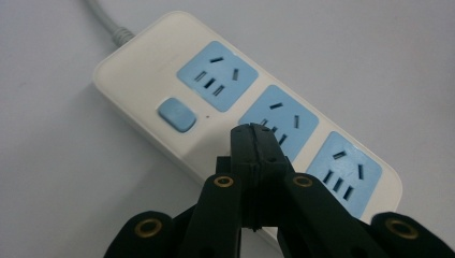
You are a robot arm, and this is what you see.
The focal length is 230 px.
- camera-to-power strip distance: 12 cm
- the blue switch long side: 2 cm
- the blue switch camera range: 12 cm
